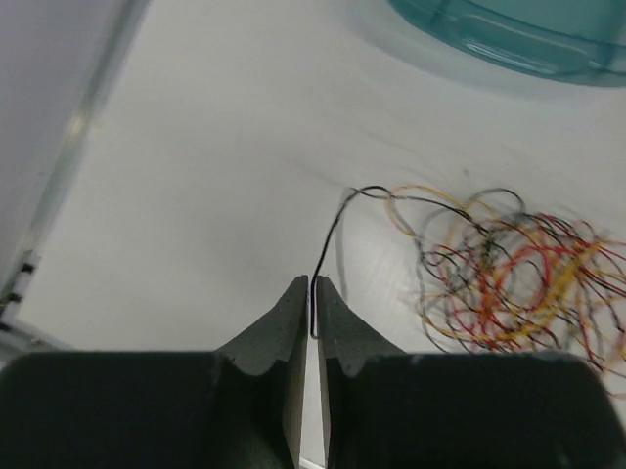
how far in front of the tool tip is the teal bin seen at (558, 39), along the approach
About 14.3 cm

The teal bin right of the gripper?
Yes

